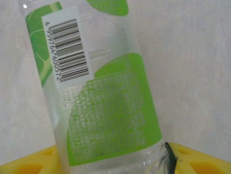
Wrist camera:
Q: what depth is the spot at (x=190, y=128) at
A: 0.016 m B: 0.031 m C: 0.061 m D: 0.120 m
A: D
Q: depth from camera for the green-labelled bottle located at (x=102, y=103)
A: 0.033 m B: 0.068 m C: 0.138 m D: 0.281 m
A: B
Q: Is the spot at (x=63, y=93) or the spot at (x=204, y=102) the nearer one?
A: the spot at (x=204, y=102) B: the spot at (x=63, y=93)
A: B
